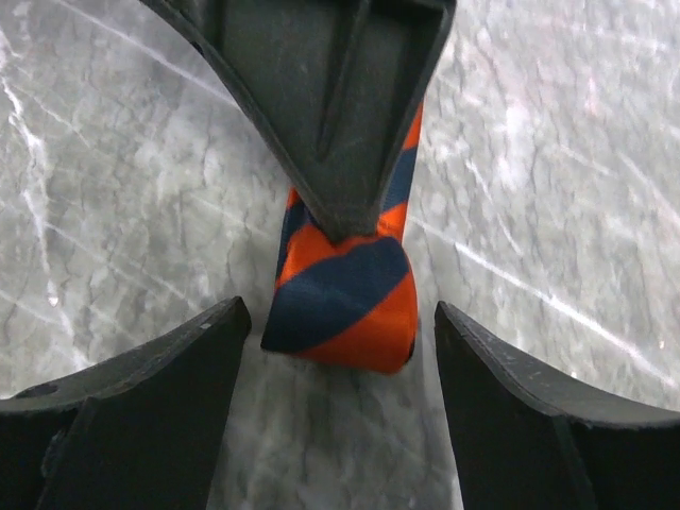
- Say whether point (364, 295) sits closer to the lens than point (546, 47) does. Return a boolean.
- True
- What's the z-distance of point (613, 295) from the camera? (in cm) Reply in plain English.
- The estimated depth of point (613, 295) from the camera is 18.2 centimetres.
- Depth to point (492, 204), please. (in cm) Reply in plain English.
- In camera coordinates, point (492, 204) has a depth of 19.0 centimetres.
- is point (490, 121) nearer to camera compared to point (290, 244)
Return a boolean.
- False
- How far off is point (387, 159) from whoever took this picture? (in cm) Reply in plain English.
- Along the camera's viewing axis, point (387, 159) is 13.8 centimetres out.
